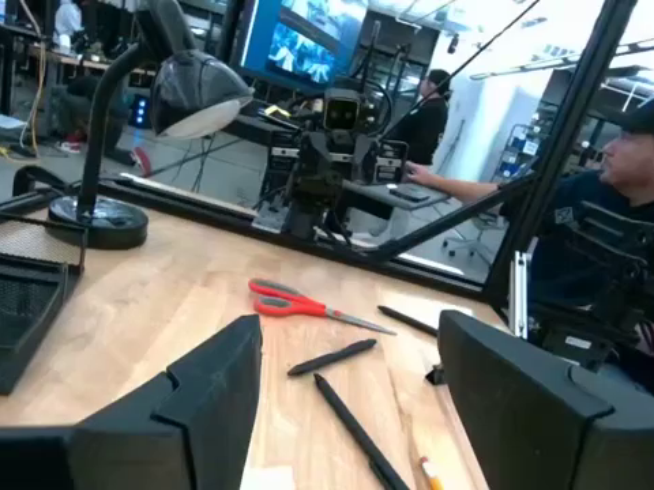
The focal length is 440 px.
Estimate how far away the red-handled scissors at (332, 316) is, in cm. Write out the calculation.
Actual size ≈ 17.7 cm
Endpoints: (261, 296), (396, 334)
Size in the image = √((396 - 261)² + (334 - 296)²) = 140 px
Depth = focal length × actual size / size in the image = 440 × 17.7 / 140 = 55.6 cm
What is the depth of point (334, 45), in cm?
163.1
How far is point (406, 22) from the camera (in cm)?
464.2
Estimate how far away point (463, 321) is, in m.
0.096
